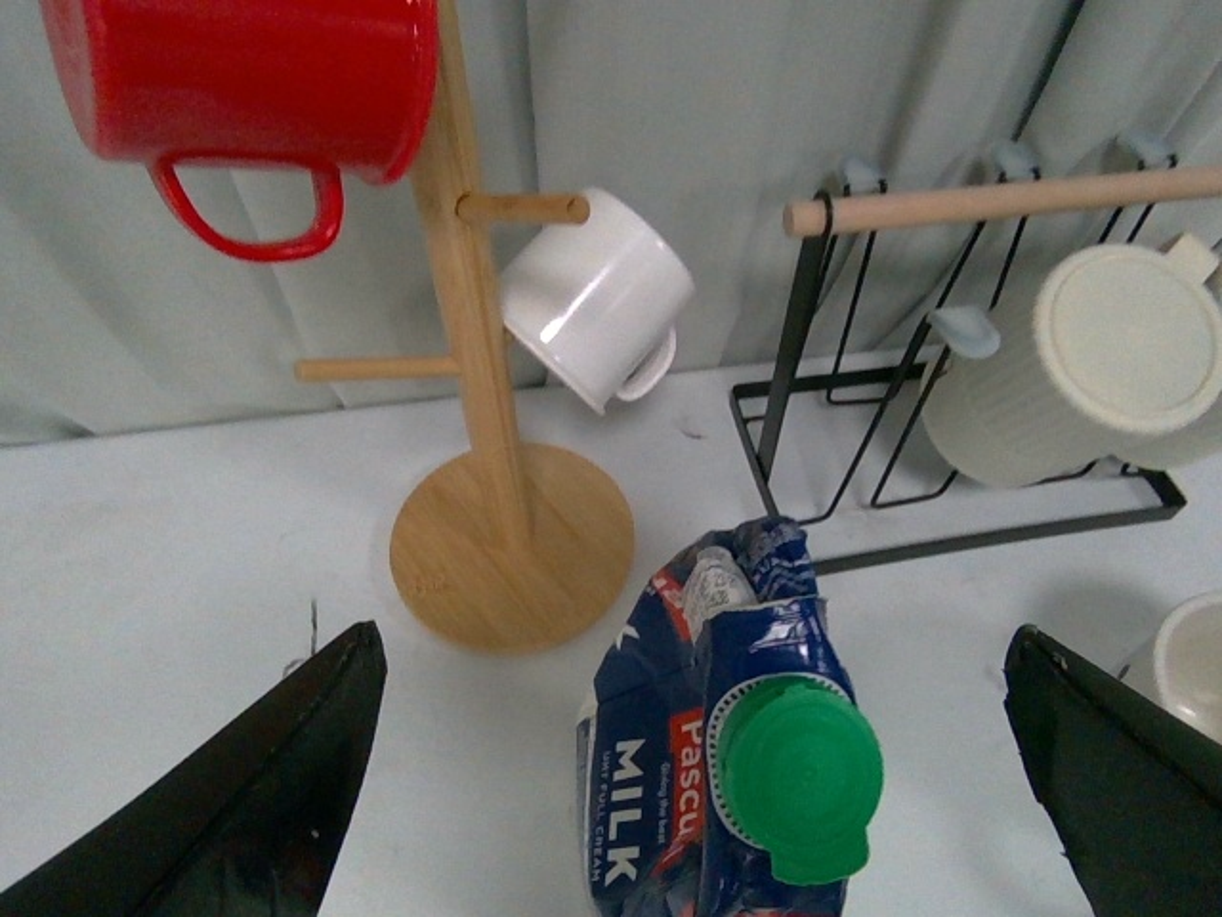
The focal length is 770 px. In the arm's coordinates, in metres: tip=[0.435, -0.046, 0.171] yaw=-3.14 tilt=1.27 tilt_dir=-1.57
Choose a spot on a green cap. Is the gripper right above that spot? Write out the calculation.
Green cap: pixel (797, 780)
Going straight down, the gripper lands at: (638, 875)
Error right in the picture ~ 0.025 m
Error up in the picture ~ -0.003 m
Picture right, in the arm's axes = (cos(yaw), sin(yaw)) = (cos(-3.14), sin(-3.14)) = (-1.000, -0.002)
Picture up, in the arm's axes = (-sin(yaw), cos(yaw)) = (0.002, -1.000)
Move = error right * picture right + error up * picture up = 0.025 * (-1.000, -0.002) + (-0.003) * (0.002, -1.000) = (-0.025, 0.003) m
Goal = tip + move = (0.435, -0.046) + (-0.025, 0.003) = (0.410, -0.043) m
Distance to move = sqrt((-0.025)**2 + 0.003**2) = 0.025 m
Lined up (within 0.02 m)? 0.025 >= 0.02, so no
